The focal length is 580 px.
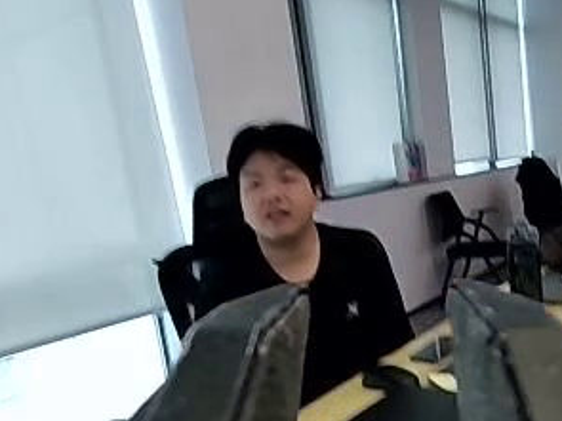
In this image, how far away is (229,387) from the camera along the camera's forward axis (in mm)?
66

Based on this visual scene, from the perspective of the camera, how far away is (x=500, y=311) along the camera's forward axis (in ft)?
0.250

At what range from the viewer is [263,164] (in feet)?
3.641

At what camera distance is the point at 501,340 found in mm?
69

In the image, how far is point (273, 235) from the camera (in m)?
1.099
